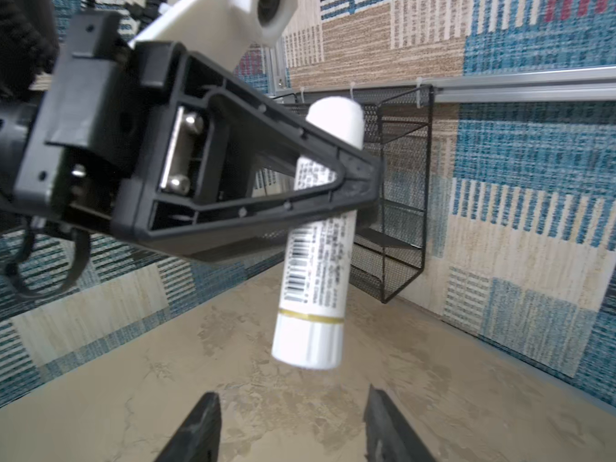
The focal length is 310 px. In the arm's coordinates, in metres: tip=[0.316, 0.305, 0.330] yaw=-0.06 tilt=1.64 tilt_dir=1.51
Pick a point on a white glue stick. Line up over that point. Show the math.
White glue stick: at (309, 328)
Going straight down, the gripper lands: below the image
Gap right in the image ≈ 0.007 m
Gap up in the image ≈ 0.017 m
Image right, in the arm's axes = (cos(yaw), sin(yaw)) = (cos(-0.06), sin(-0.06)) = (0.998, -0.060)
Image up, in the arm's axes = (-sin(yaw), cos(yaw)) = (0.060, 0.998)
Move = gap right × image right + gap up × image up = 0.007 × (0.998, -0.060) + 0.017 × (0.060, 0.998) = (0.008, 0.017) m
Target = tip + move = (0.316, 0.305) + (0.008, 0.017) = (0.324, 0.322) m
Distance to move = √(0.008² + 0.017²) = 0.019 m
Already lined up (within 0.02 m)? 0.019 < 0.02, so yes
